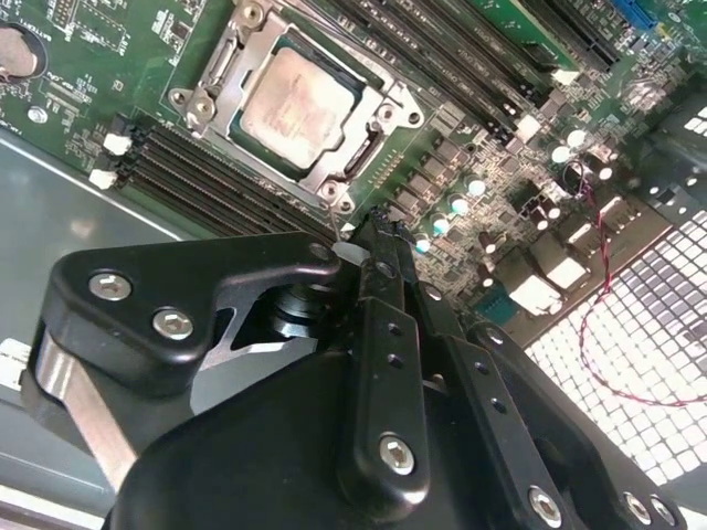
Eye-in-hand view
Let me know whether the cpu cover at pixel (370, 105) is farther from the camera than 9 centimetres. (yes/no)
Yes.

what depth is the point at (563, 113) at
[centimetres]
20.2 centimetres.

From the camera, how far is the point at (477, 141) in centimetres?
21.0 centimetres.

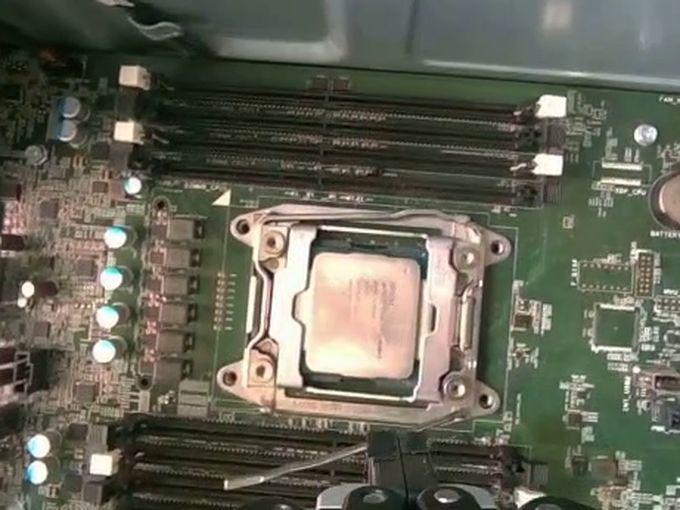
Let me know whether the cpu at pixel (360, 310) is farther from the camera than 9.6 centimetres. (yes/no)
Yes.

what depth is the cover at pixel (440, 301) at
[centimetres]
20.7 centimetres.

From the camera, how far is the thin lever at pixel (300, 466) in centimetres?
21.3 centimetres.

